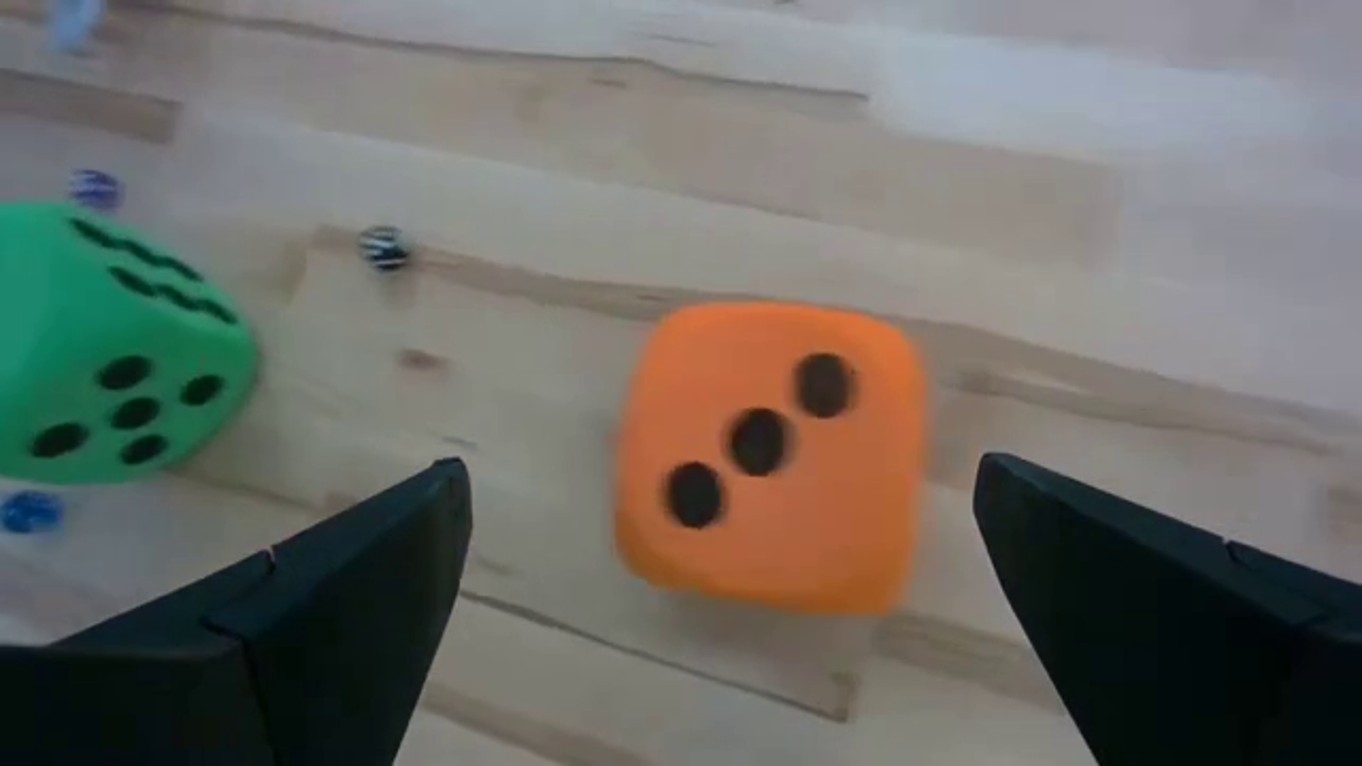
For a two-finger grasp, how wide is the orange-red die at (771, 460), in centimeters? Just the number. 7.7
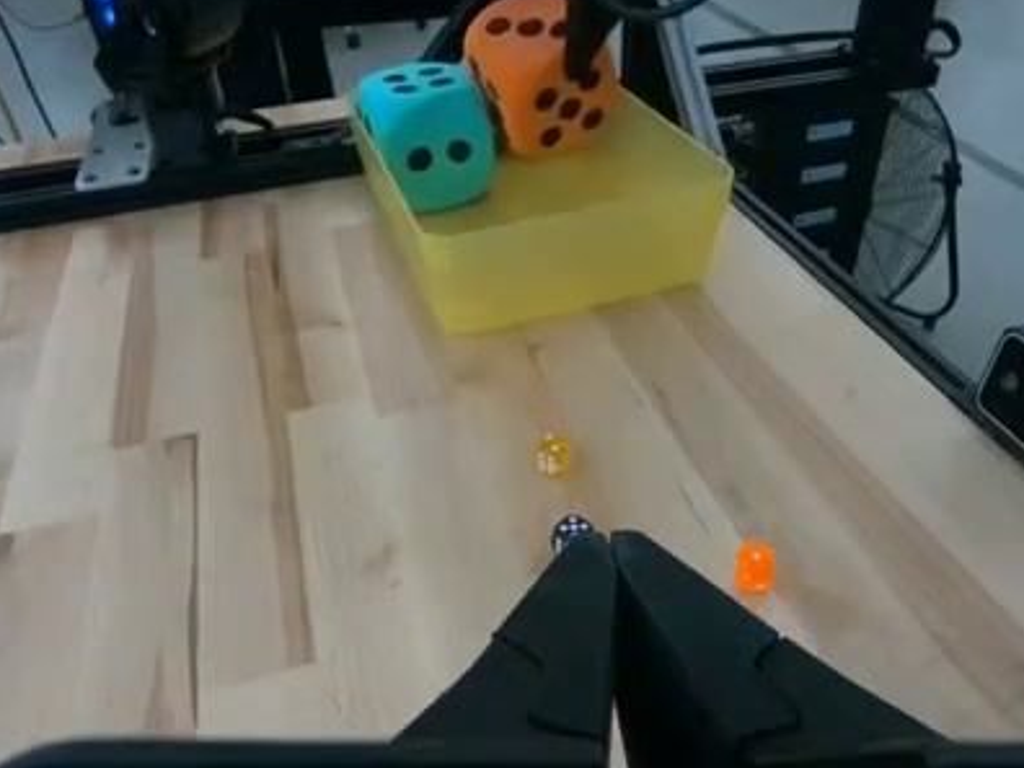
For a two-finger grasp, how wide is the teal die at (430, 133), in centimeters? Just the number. 8.2
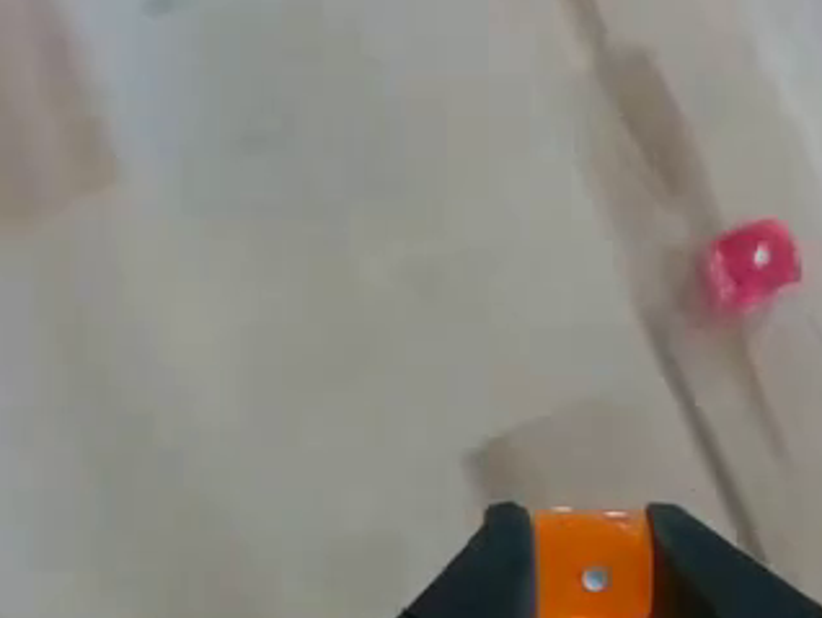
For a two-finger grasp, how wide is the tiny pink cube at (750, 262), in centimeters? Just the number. 2.0
